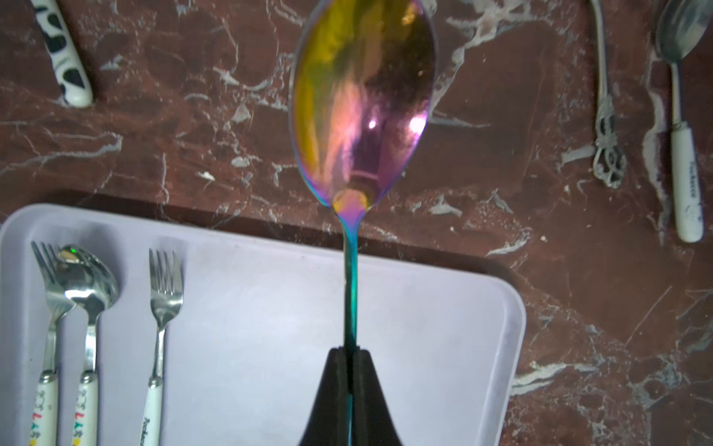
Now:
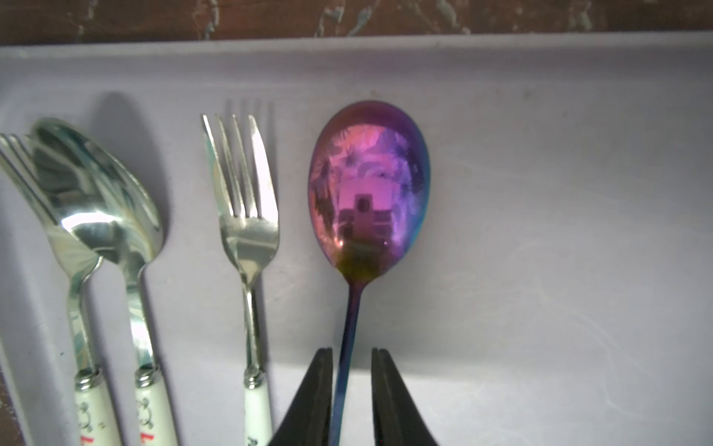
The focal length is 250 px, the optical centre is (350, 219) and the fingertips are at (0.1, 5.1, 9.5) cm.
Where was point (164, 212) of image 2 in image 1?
[120, 285]
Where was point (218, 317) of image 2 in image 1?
[140, 344]
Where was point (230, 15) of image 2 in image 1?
[174, 200]
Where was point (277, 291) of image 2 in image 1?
[177, 332]
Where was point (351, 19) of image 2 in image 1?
[230, 212]
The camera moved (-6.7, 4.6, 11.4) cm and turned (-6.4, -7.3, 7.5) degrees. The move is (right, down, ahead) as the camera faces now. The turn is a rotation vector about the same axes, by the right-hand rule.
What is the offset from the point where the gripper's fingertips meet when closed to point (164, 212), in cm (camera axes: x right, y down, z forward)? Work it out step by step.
Same point in image 1: (120, 285)
Lens distortion: small, but non-square pixels can throw off triangulation
Depth ≈ 9.9 cm
Right of the camera = (x - centre x) * depth / focal length = (164 - 350) * 9.9 / 250 = -7.4 cm
Down from the camera = (y - centre y) * depth / focal length = (212 - 219) * 9.9 / 250 = -0.3 cm
From the fingertips = (right, down, depth) - fingertips = (-7.4, -0.3, 9.9) - (0.1, 5.1, 9.5) = (-7.5, -5.4, 0.4) cm
Between the fingers? no
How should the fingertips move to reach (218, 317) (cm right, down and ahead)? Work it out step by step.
Same point in image 1: (140, 344)
Lens distortion: small
With the camera's turn undone = (140, 344) rotated by (6.4, 7.3, -7.5) degrees = (211, 323)
Disparity in x = 211 - 218 = -7 px, too small to triangulate
Depth ≈ 10.8 cm
Right of the camera ≈ -5.7 cm
Down from the camera ≈ 3.9 cm
From the fingertips = (right, down, depth) - fingertips = (-5.7, 3.9, 10.8) - (0.1, 5.1, 9.5) = (-5.8, -1.2, 1.3) cm
Between the fingers? no
